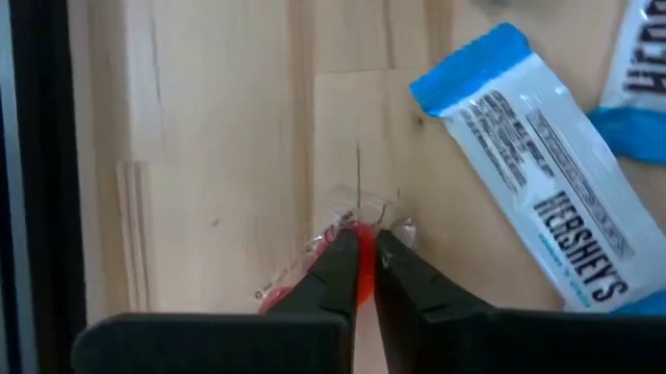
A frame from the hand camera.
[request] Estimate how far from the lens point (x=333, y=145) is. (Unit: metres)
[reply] roughly 0.095 metres
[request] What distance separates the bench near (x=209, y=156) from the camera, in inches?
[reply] roughly 4.0 inches
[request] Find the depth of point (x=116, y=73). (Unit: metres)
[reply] roughly 0.103 metres
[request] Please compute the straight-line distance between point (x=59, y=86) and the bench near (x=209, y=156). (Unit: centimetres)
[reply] roughly 5.6 centimetres
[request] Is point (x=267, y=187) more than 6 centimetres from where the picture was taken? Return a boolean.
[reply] true
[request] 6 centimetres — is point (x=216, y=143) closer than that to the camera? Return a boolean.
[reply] false
